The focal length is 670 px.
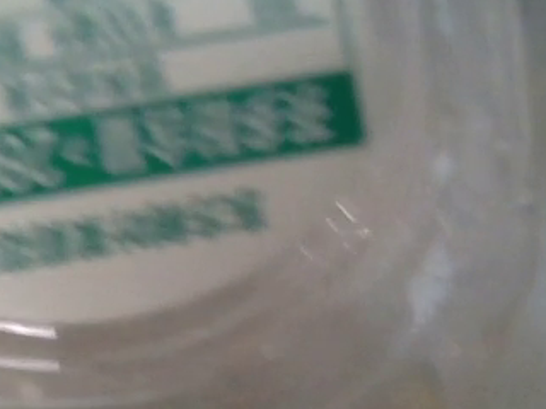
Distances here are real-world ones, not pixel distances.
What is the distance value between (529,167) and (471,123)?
0.035 ft

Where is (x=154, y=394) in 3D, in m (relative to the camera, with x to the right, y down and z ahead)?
(-0.015, 0.024, 0.084)

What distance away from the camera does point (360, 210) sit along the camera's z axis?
9.2cm

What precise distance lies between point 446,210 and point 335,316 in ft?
0.072

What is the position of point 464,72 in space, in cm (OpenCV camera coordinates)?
(2.7, -1.8, 9.8)

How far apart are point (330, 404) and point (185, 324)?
0.023m

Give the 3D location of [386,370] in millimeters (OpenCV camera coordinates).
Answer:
(16, 23, 92)

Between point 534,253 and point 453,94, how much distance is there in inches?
1.00

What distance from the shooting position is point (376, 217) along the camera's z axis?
93mm

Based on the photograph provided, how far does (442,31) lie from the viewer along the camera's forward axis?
10.0 centimetres

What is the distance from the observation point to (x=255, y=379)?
0.087 metres

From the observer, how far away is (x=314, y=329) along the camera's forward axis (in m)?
0.089

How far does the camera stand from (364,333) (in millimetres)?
91

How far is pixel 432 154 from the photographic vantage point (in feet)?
0.317

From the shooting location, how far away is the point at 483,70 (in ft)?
0.325

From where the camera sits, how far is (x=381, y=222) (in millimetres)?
93
